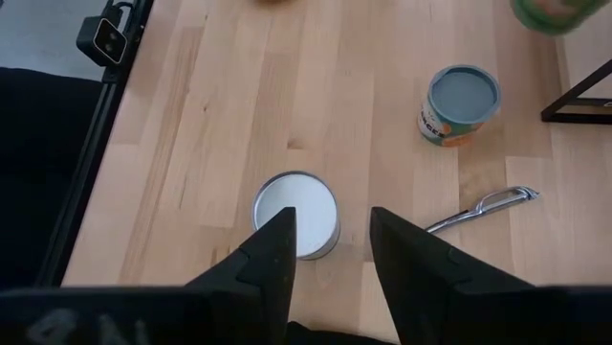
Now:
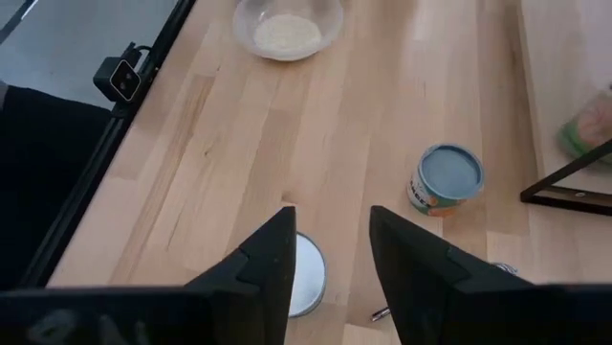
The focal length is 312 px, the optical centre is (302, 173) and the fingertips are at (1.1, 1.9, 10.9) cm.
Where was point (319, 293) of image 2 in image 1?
[333, 232]
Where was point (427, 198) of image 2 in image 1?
[440, 127]
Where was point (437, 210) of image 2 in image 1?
[451, 139]
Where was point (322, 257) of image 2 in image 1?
[333, 197]
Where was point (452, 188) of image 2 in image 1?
[466, 112]
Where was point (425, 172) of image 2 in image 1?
[436, 100]
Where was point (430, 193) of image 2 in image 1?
[443, 120]
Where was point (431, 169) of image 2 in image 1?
[443, 94]
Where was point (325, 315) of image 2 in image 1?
[342, 256]
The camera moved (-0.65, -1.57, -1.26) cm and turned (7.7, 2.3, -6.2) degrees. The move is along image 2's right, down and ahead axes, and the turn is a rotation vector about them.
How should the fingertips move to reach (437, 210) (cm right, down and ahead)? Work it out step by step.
Match in image 1: (451, 139)
Lens distortion: small
With the camera's turn undone = (451, 139) rotated by (-7.7, -2.3, 6.2) degrees = (436, 196)
Parallax in y = 196 − 210 = -14 px
Pixels from centre = 196 − 173 = 23 px
Depth = (focal length × move down − pixels from centre × move ahead) ÷ parallax = (312 × (-1.57) − 23 × (-1.26)) ÷ (-14) = (-489.84 − (-28.98)) ÷ (-14) = -460.86 ÷ (-14) = 32.9 cm
Right of the camera ≈ 14.4 cm
Down from the camera ≈ 3.9 cm
From the fingertips = (right, down, depth) − fingertips = (14.4, 3.9, 32.9) − (1.1, 1.9, 10.9) = (13.3, 2.0, 22.0) cm
Is that point where the fingertips would close? no
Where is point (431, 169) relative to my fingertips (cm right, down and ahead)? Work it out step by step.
Match in image 1: (443, 94)
Lens distortion: small
With the camera's turn undone = (443, 94) rotated by (-7.7, -2.3, 6.2) degrees = (431, 153)
Parallax in y = 153 − 169 = -16 px
Pixels from centre = 153 − 173 = -20 px
Depth = (focal length × move down − pixels from centre × move ahead) ÷ parallax = (312 × (-1.57) − (-20) × (-1.26)) ÷ (-16) = (-489.84 − 25.2) ÷ (-16) = -515.04 ÷ (-16) = 32.2 cm
Right of the camera ≈ 13.5 cm
Down from the camera ≈ -0.5 cm
From the fingertips = (right, down, depth) − fingertips = (13.5, -0.5, 32.2) − (1.1, 1.9, 10.9) = (12.4, -2.4, 21.3) cm
Is that point where the fingertips would close? no
